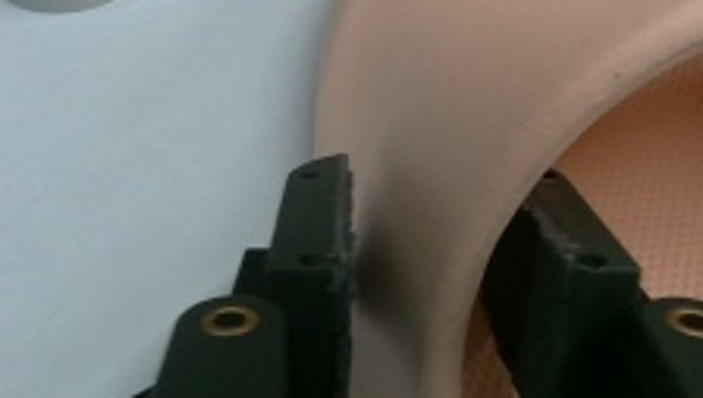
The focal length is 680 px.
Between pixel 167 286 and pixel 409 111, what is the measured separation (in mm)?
63

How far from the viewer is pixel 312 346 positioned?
0.251ft

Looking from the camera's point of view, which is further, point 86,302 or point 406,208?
point 86,302

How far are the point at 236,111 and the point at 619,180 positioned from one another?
0.091m

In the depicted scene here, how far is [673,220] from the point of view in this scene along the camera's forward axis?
14.7 cm

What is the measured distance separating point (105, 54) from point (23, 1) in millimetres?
29

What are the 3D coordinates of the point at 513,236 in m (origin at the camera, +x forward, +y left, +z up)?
(0.087, -0.021, -0.005)

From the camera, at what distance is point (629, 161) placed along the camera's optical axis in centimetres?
16.2

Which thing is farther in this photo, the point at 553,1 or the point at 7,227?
the point at 7,227

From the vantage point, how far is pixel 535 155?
0.258ft

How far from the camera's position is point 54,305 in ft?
0.437

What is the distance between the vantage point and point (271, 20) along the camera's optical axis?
0.576ft

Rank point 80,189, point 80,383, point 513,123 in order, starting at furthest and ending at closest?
point 80,189, point 80,383, point 513,123

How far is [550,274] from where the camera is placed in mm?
76

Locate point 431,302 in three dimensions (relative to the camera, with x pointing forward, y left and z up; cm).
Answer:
(8.4, -1.0, -1.3)

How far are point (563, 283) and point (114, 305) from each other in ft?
0.302

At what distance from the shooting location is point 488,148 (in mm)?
82

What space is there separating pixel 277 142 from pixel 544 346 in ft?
0.299

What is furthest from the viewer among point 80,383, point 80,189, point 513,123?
point 80,189

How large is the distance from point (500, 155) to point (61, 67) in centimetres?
12.6

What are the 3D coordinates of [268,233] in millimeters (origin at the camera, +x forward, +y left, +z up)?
(143, 17, -7)

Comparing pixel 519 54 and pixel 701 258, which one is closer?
pixel 519 54

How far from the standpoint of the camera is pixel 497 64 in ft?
0.285
